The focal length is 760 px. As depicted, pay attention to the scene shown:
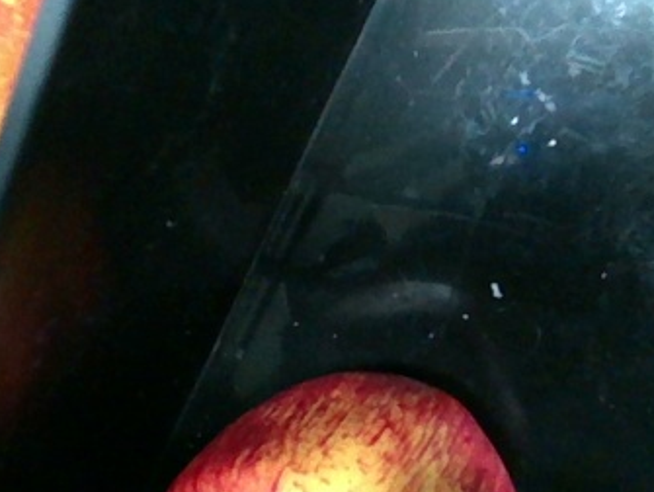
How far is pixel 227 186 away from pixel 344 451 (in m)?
0.06

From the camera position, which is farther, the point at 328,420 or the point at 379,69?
the point at 379,69

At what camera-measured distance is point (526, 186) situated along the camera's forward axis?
0.556ft

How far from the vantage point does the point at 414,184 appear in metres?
0.18

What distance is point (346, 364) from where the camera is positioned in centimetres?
19.0

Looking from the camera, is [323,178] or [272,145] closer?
[272,145]

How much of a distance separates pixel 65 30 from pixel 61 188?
2.3 cm

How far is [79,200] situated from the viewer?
0.330ft

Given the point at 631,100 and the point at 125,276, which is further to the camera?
the point at 631,100

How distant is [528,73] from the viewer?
0.16 m

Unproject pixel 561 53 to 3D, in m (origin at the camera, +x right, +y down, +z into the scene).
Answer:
(0.051, -0.042, 0.161)

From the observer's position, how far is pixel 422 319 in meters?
0.18

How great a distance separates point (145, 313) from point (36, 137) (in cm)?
6.3

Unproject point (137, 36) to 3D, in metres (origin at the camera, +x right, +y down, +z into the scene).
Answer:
(-0.023, -0.025, 0.093)

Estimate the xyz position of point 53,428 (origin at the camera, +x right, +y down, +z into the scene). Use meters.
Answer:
(-0.047, 0.031, 0.132)

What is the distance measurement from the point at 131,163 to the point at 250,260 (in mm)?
82

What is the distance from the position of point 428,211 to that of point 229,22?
7.8 centimetres

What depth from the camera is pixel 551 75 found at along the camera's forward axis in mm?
163

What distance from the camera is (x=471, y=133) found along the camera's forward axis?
17.0 centimetres

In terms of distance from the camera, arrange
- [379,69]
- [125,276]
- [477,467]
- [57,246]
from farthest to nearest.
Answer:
[379,69]
[477,467]
[125,276]
[57,246]

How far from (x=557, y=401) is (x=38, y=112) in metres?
0.14

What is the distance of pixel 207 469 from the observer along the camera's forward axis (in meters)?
0.15

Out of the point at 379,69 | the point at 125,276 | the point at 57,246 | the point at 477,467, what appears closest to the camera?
the point at 57,246
